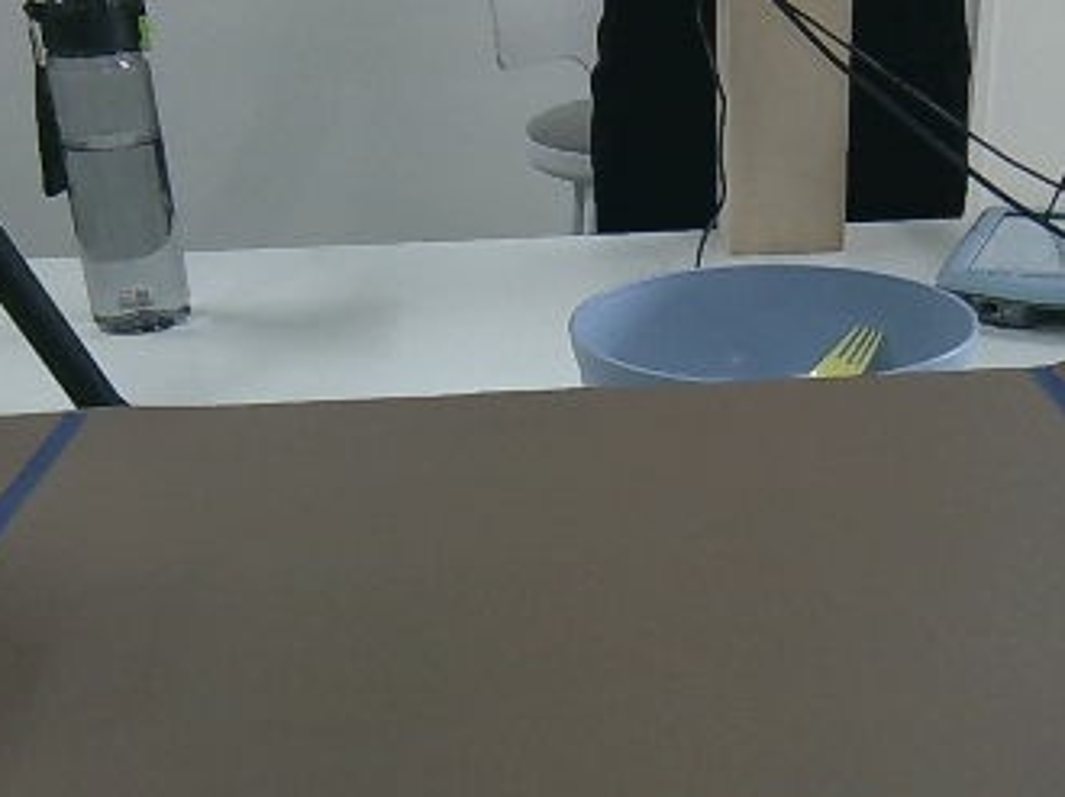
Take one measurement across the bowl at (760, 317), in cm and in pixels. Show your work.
Actual size ~ 19.4 cm
Edge pixels: (572, 332), (972, 310)
Size in pixels = sqrt((972 - 572)**2 + (332 - 310)**2) = 401 px
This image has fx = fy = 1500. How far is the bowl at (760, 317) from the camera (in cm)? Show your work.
Depth = focal length * actual size / size in pixels = 1500 * 19.4 / 401 = 72.6 cm
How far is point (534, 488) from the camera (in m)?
0.533
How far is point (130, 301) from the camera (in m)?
1.036
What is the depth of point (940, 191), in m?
1.275
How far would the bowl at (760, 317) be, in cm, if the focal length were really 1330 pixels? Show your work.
Depth = focal length * actual size / size in pixels = 1330 * 19.4 / 401 = 64.3 cm
